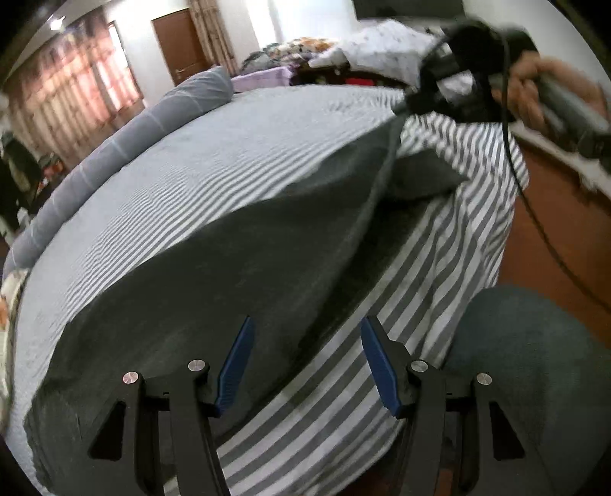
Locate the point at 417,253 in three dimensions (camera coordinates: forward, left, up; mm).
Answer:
(208, -107, 4)

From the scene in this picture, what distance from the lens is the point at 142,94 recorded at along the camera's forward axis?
211.9cm

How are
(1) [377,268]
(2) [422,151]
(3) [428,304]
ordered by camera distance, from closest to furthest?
(3) [428,304], (1) [377,268], (2) [422,151]

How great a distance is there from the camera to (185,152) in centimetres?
50.2

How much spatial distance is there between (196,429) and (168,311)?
176 mm

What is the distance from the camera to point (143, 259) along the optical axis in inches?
10.03

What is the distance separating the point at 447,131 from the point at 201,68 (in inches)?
157.91

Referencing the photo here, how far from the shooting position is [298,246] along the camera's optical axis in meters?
0.212

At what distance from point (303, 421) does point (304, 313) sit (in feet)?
0.273

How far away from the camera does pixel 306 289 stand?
0.186 metres

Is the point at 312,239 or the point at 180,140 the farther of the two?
the point at 180,140

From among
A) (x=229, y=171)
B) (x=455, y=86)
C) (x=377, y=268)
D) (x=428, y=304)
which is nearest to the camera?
(x=428, y=304)

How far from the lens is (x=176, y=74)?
2322mm

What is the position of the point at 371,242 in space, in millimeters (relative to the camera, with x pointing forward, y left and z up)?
(223, -63, 14)

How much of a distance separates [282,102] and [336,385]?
0.778m

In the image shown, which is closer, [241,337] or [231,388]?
[231,388]

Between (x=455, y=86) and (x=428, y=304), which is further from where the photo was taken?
(x=455, y=86)

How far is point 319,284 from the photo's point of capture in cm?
18.7

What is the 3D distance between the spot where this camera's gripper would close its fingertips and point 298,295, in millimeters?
55

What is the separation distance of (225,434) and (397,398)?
0.145 m

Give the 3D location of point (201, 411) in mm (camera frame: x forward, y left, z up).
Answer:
(53, 31, -46)

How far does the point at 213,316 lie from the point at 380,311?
139 mm

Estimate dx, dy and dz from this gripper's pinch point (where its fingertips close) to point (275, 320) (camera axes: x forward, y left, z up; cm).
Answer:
(4.3, 2.3, -1.3)

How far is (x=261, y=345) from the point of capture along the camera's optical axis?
0.163 m

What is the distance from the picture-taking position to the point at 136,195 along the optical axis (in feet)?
1.332

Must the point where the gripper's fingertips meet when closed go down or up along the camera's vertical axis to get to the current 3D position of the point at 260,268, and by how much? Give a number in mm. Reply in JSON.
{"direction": "up", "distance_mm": 25}

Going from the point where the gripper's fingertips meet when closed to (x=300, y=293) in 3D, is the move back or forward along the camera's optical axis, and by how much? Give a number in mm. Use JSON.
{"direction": "forward", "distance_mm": 54}
